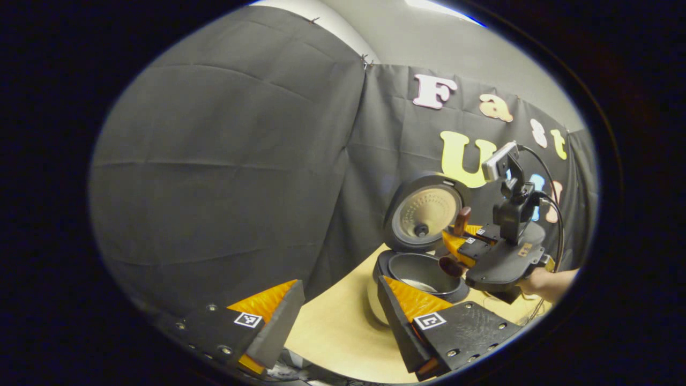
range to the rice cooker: 0.41 m.
